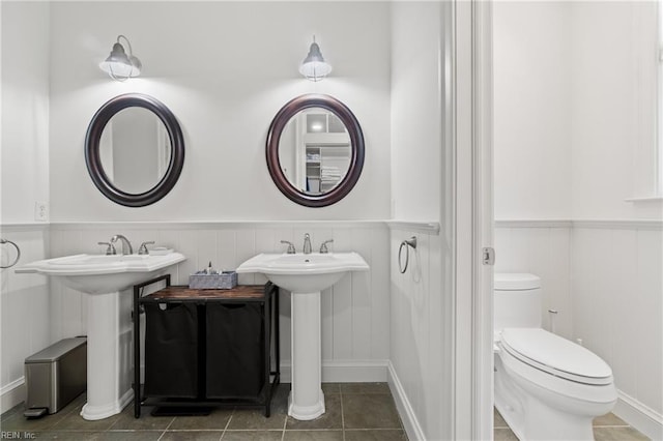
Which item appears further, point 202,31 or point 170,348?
point 202,31

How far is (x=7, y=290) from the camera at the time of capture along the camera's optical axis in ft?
6.28

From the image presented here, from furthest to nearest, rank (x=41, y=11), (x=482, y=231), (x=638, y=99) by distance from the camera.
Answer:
(x=41, y=11)
(x=638, y=99)
(x=482, y=231)

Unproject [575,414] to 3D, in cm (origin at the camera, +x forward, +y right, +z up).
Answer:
(138, 100, -79)

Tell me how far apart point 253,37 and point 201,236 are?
4.47ft

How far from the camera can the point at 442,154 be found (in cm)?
118

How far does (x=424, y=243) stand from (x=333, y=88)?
1.32m

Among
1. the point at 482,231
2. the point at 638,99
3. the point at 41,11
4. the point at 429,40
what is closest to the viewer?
the point at 482,231

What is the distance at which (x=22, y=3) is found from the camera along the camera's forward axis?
6.67 feet

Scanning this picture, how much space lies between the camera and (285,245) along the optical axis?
2.21 metres

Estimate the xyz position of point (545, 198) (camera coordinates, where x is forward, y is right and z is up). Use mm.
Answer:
(2119, 1344, 140)

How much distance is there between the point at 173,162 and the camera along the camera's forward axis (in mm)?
2186

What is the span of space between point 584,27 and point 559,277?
1.53m

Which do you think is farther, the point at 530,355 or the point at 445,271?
the point at 530,355

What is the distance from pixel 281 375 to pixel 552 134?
230 cm

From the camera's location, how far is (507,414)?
174 cm

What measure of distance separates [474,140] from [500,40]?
4.78 feet

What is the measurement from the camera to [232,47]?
224 cm

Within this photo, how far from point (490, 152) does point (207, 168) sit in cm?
176

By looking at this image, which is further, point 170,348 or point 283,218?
point 283,218

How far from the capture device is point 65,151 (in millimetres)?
2227

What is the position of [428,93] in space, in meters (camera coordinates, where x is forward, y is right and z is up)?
(1.39, 0.40, 0.52)

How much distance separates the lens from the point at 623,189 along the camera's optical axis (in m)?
1.81
